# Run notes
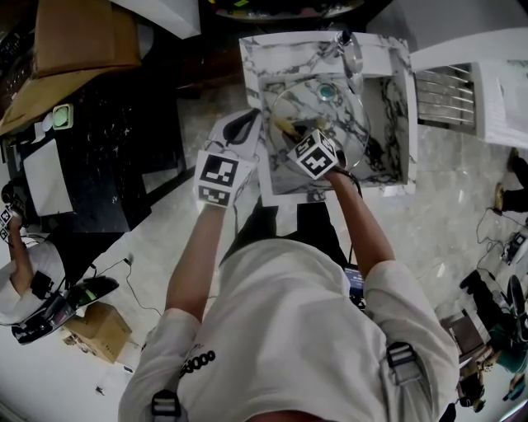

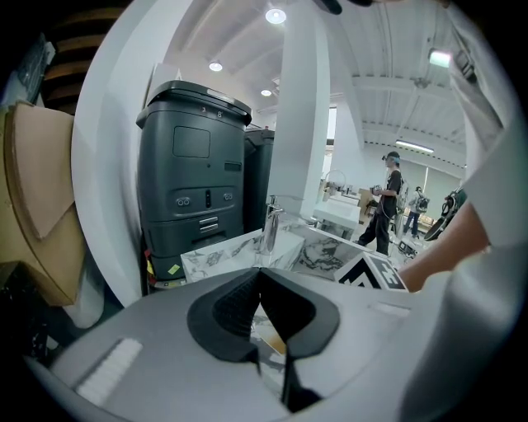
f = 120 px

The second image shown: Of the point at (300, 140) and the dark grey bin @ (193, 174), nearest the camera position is the dark grey bin @ (193, 174).
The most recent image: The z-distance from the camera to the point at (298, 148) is 575 mm.
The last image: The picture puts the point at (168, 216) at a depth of 452 mm.
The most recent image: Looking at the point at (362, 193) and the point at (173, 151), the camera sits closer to the point at (173, 151).
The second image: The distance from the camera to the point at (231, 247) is 311 mm.
